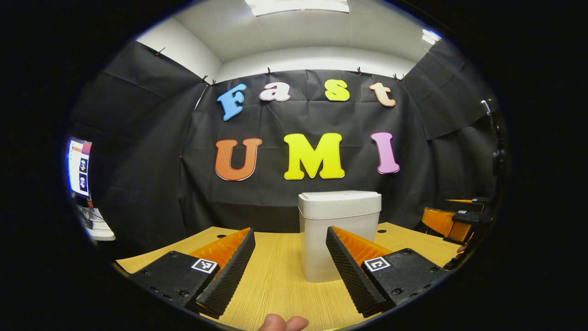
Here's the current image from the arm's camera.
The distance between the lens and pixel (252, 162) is 80.8cm.
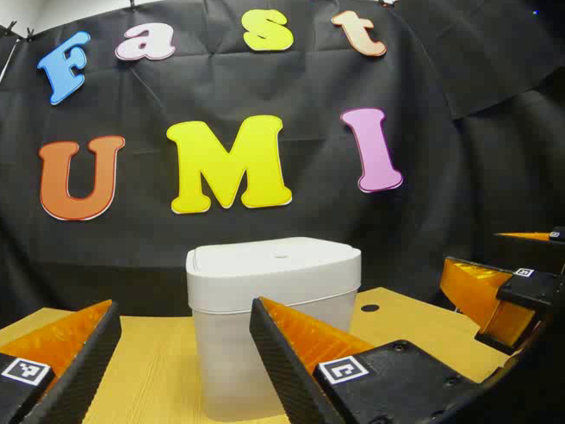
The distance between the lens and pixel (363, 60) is 83.2cm.
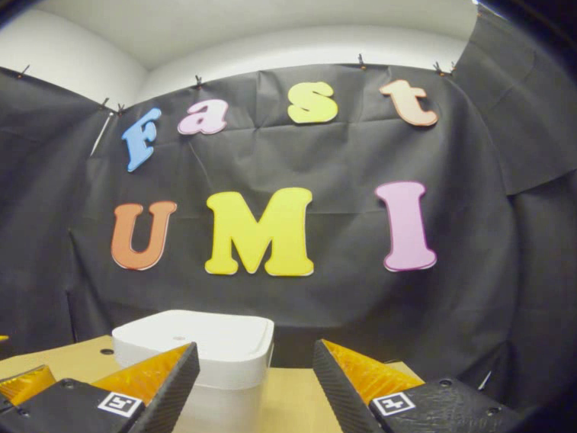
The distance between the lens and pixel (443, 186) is 64.9cm.
